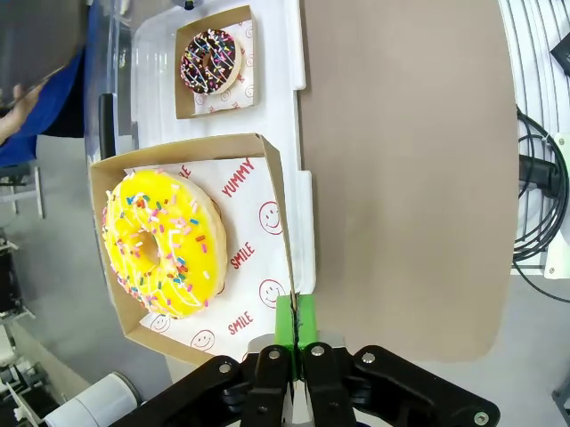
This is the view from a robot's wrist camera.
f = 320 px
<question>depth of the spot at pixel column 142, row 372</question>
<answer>Close to 2.229 meters.</answer>
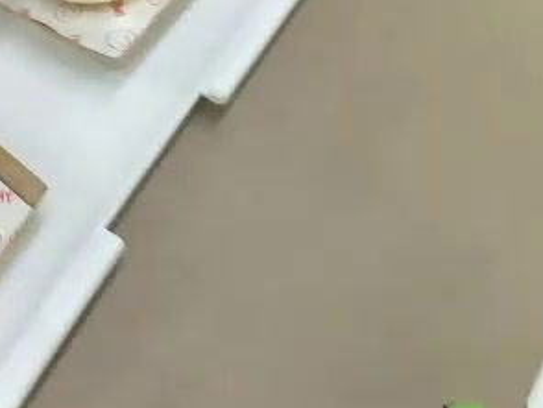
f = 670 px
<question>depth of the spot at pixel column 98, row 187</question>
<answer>Close to 0.375 meters.</answer>
